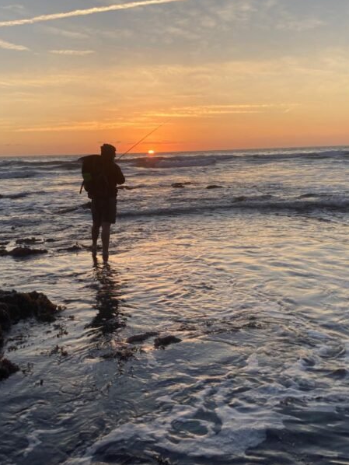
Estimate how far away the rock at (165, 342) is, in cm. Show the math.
Edges: (153, 347), (179, 338)
True size ≈ 33.7 cm
Apparent size = √((179 - 153)² + (347 - 338)²) = 28 px
Focal length ≈ 430 px
Depth = focal length × true size / apparent size = 430 × 33.7 / 28 = 517.5 cm
